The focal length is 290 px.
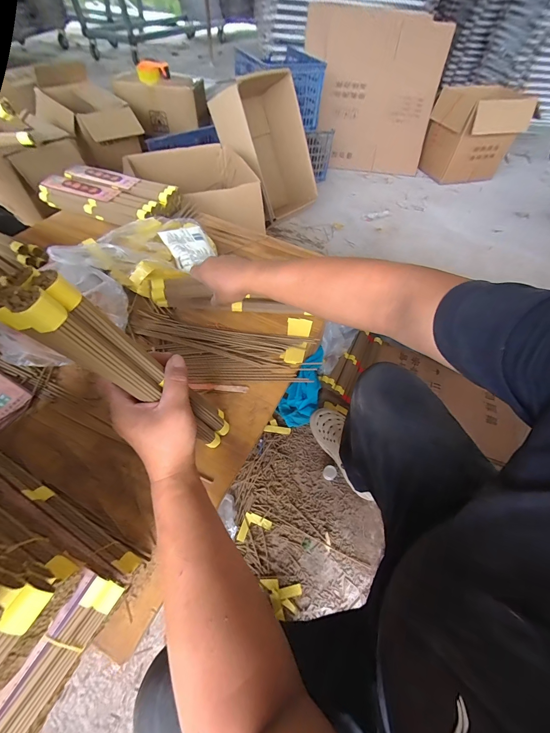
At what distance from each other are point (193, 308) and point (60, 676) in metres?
0.51

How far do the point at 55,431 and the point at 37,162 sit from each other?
120.5 centimetres

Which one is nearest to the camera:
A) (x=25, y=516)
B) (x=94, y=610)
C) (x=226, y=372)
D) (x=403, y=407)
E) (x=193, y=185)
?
(x=94, y=610)

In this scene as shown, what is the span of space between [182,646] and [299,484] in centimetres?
61.8

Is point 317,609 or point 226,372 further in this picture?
point 317,609

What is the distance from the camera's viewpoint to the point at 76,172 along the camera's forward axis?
785 mm

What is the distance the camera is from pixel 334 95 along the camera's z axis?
6.329 ft

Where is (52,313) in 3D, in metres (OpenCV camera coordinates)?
(-0.144, -0.034, 0.189)

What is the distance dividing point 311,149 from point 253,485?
6.153 ft

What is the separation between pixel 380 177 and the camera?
185.7 cm

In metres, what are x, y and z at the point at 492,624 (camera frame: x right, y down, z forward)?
(0.146, 0.173, 0.193)

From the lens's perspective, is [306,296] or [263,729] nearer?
[263,729]

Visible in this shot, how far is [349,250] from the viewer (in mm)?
1474

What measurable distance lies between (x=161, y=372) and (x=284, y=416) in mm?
637

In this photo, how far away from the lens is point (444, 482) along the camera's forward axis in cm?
40.5

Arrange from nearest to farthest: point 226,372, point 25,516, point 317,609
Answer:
1. point 25,516
2. point 226,372
3. point 317,609

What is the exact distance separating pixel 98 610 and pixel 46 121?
1816 millimetres

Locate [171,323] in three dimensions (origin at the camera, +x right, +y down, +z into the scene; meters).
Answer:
(-0.199, -0.083, 0.557)

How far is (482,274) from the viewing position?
145.5 cm

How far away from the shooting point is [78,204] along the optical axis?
73.5 centimetres

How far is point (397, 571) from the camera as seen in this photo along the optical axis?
1.126ft

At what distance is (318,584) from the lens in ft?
2.28

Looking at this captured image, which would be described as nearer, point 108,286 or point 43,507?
point 43,507
